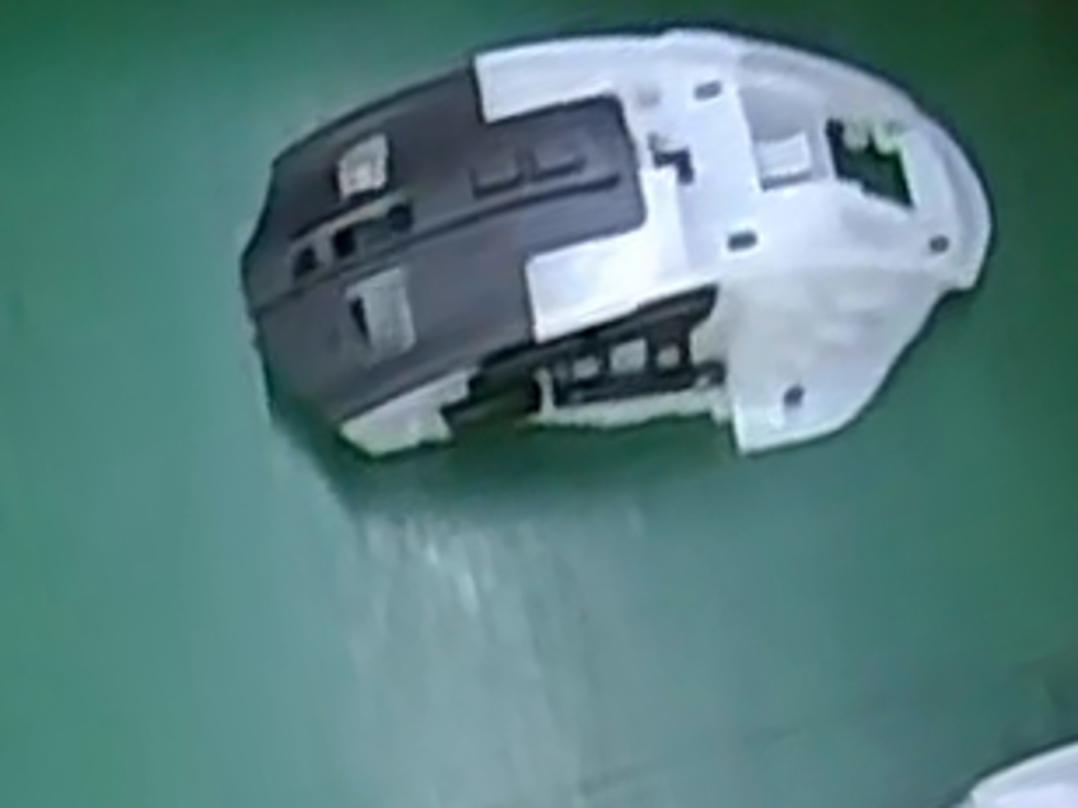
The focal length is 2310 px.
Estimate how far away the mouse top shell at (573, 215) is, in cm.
35.9
